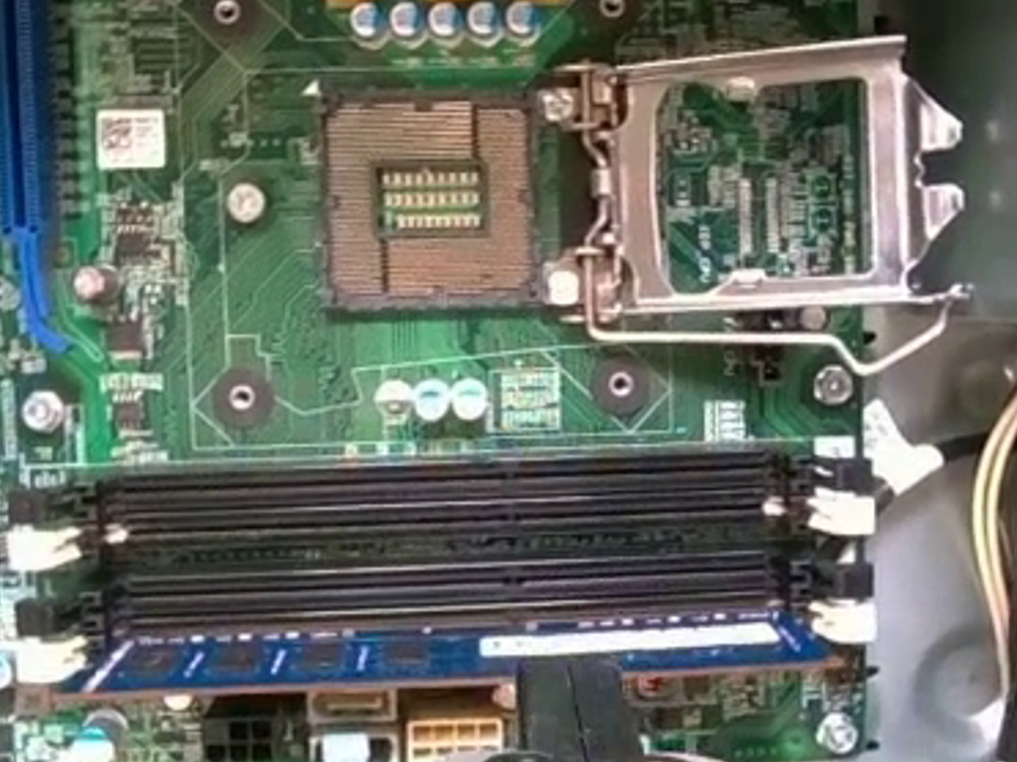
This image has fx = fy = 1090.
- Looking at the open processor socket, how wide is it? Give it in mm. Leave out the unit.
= 40
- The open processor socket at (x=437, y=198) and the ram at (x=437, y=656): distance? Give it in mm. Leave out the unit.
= 87
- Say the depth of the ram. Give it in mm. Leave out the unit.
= 195
